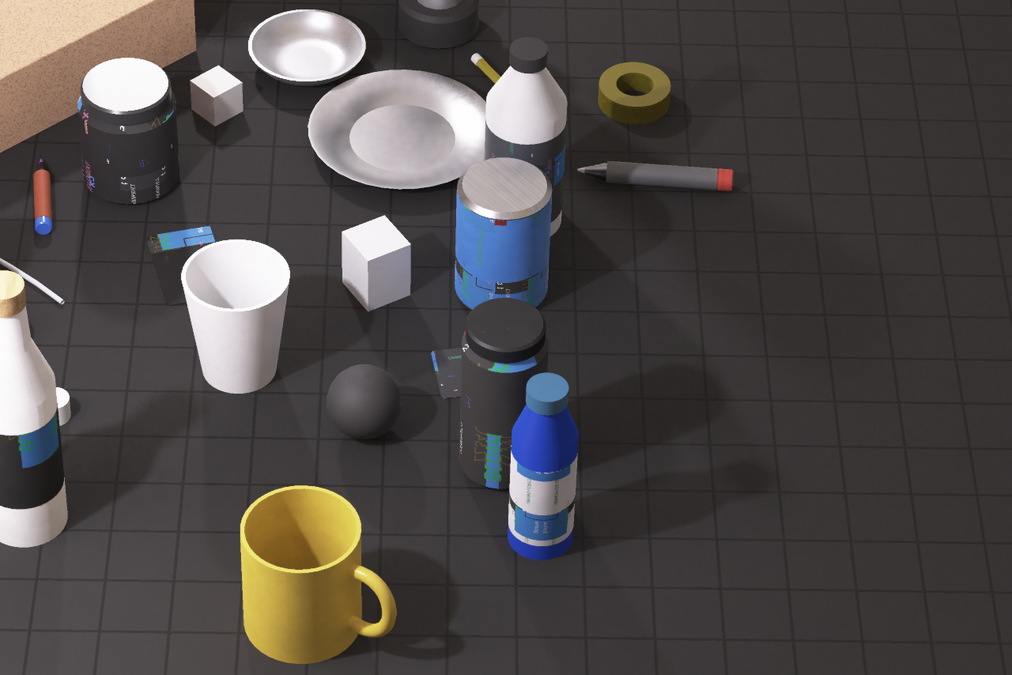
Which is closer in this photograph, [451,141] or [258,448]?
[258,448]

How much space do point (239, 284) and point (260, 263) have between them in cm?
2.9

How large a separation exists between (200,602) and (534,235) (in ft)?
1.326

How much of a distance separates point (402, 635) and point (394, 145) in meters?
0.546

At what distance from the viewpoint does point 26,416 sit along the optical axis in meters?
2.304

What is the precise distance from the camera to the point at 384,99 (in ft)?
9.102

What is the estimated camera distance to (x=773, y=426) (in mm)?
2505

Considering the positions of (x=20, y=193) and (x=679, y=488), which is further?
(x=20, y=193)

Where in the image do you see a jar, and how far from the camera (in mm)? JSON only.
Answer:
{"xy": [128, 131], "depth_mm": 2618}

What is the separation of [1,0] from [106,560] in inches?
23.31

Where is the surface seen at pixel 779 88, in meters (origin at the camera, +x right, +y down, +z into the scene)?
(0.235, -0.214, 2.811)

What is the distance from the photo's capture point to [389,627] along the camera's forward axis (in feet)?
7.507

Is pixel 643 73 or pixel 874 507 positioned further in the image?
pixel 643 73

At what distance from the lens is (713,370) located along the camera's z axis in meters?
2.549

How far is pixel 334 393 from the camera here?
2455 millimetres

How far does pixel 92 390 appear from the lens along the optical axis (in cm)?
251.4

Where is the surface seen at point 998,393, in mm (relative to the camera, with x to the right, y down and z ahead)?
(383, 43, 2539)

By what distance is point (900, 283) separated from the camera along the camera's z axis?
8.629 ft

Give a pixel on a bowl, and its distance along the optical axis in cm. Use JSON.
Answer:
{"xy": [307, 47], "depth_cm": 282.9}
